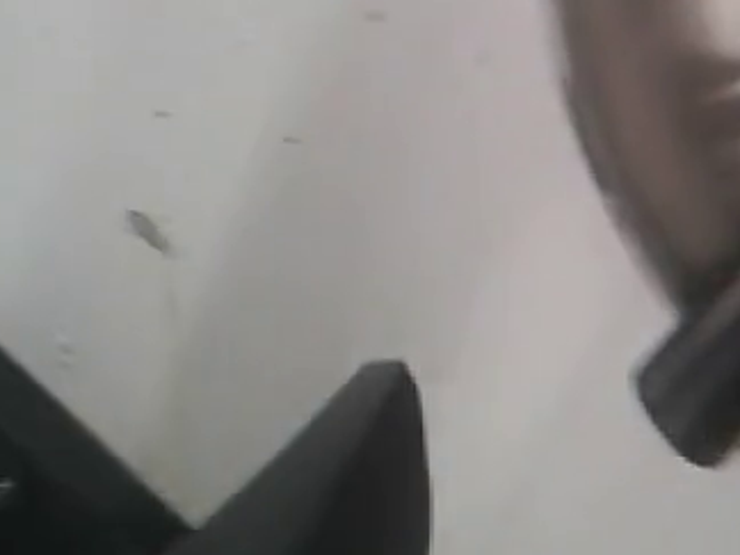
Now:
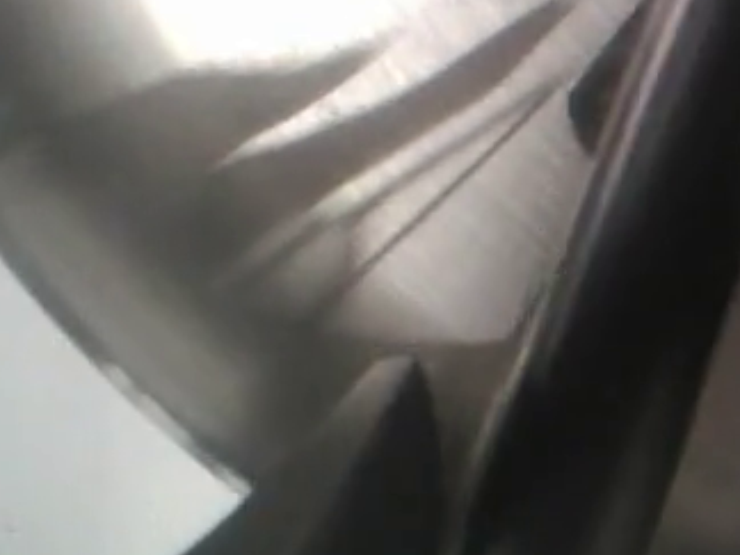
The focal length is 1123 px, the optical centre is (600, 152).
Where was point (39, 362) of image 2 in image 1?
[515, 138]
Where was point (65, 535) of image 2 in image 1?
[476, 270]
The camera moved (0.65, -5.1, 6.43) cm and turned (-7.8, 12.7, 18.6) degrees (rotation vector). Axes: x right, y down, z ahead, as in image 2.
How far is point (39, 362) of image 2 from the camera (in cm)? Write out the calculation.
Match in image 1: (515, 138)
Lens distortion: small
Without the rotation = (515, 138) rotated by (7.8, -12.7, -18.6) degrees = (233, 53)
Parallax in y = 53 - 362 = -309 px
Pixels from centre = 53 - 152 = -99 px
Depth = (focal length * move down - pixels from centre * move ahead) / parallax = (1123 * (-5.1) - (-99) * 6.43) / (-309) = (-5727.3 - (-636.57)) / (-309) = -5090.73 / (-309) = 16.5 cm
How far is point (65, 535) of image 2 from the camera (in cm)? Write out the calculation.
Match in image 1: (476, 270)
Lens distortion: small
Without the rotation = (476, 270) rotated by (7.8, -12.7, -18.6) degrees = (241, 197)
Parallax in y = 197 - 535 = -338 px
Pixels from centre = 197 - 152 = 45 px
Depth = (focal length * move down - pixels from centre * move ahead) / parallax = (1123 * (-5.1) - 45 * 6.43) / (-338) = (-5727.3 - 289.35) / (-338) = -6016.65 / (-338) = 17.8 cm
